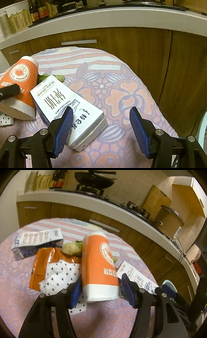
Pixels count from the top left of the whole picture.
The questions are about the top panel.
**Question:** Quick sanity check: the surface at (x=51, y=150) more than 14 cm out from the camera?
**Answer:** no

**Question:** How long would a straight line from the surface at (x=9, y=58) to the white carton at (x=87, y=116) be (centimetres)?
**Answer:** 82.6 cm

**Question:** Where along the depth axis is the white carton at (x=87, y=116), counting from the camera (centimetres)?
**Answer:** 12.5 cm

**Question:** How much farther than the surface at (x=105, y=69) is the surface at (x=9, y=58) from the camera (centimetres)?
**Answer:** 35.8 cm

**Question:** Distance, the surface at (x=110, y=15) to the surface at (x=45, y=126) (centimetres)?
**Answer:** 30.2 cm

